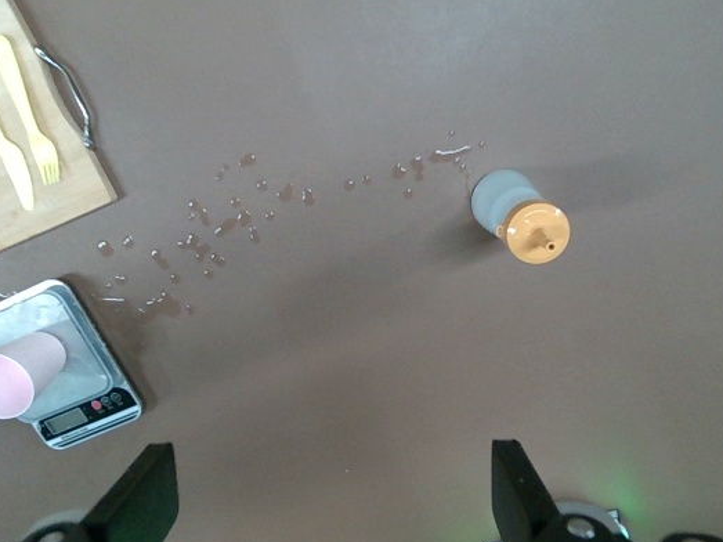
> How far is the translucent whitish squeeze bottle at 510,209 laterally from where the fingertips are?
Just about 137 millimetres to the right.
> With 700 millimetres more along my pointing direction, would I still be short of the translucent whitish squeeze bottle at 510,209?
Nope.
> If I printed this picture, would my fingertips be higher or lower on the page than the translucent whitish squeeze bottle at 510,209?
The fingertips are lower in the picture.
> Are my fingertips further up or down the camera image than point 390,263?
The fingertips are further down in the camera image.
